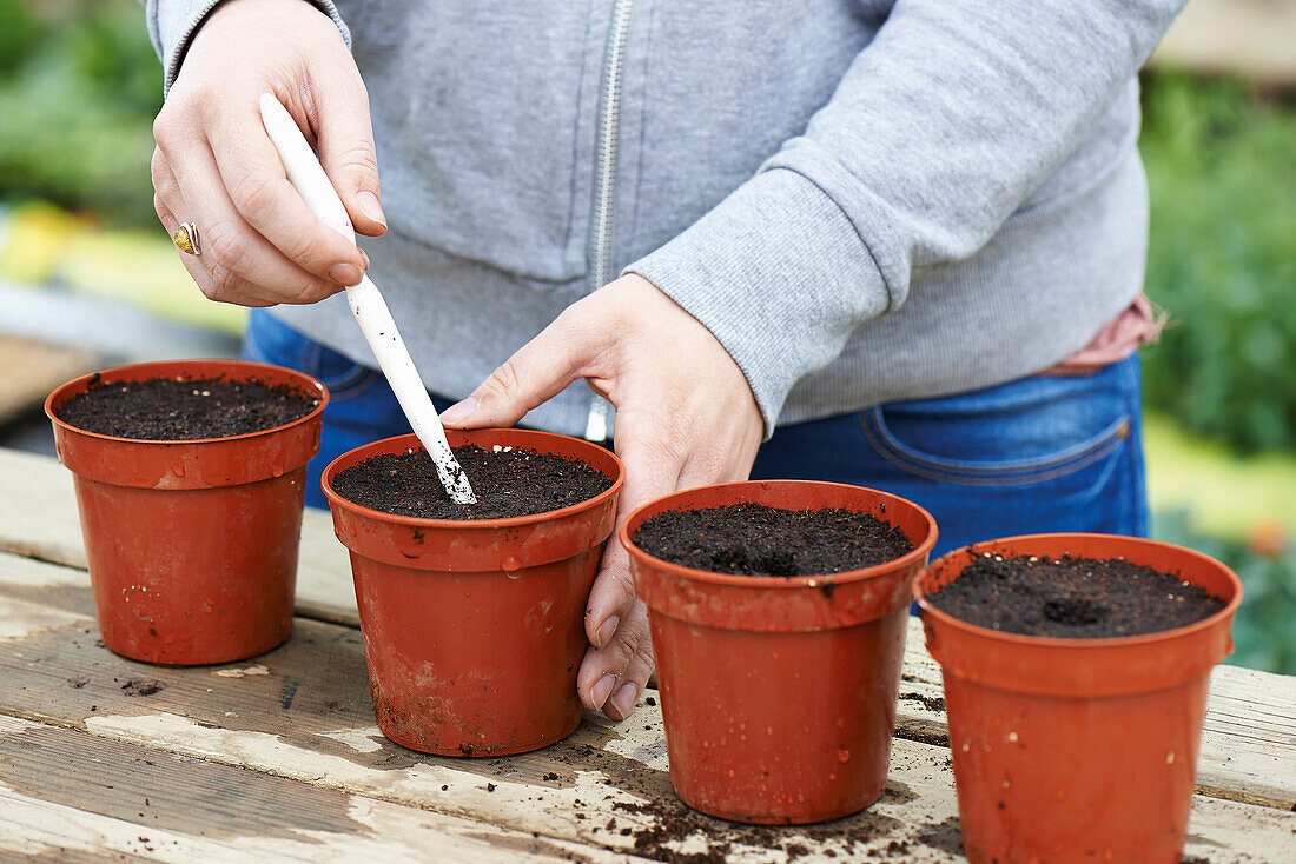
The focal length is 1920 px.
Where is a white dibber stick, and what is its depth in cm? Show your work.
Pixel: (365, 299)
Opposite edges: (264, 93), (467, 502)
Size in pixels = √((467 − 264)² + (502 − 93)²) = 457 px
Actual size ≈ 17.0 cm
Depth = focal length × actual size / size in pixels = 1920 × 17.0 / 457 = 71.4 cm
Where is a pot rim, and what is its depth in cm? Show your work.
Pixel: (1079, 640)
Opposite edges: (914, 593), (1241, 596)
Size in pixels = √((1241 − 914)² + (596 − 593)²) = 327 px
Actual size ≈ 10.1 cm
Depth = focal length × actual size / size in pixels = 1920 × 10.1 / 327 = 59.3 cm
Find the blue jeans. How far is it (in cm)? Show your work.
Pixel: (871, 446)
Opposite edges: (243, 356), (1137, 465)
Size in pixels = √((1137 − 243)² + (465 − 356)²) = 901 px
Actual size ≈ 43.2 cm
Depth = focal length × actual size / size in pixels = 1920 × 43.2 / 901 = 92.1 cm
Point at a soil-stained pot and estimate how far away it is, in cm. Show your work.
Pixel: (779, 665)
Opposite edges: (764, 823), (798, 480)
Size in pixels = √((798 − 764)² + (823 − 480)²) = 345 px
Actual size ≈ 11.5 cm
Depth = focal length × actual size / size in pixels = 1920 × 11.5 / 345 = 64.0 cm
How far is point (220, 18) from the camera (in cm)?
75.4
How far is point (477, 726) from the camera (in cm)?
69.3
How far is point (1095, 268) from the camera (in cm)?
89.9
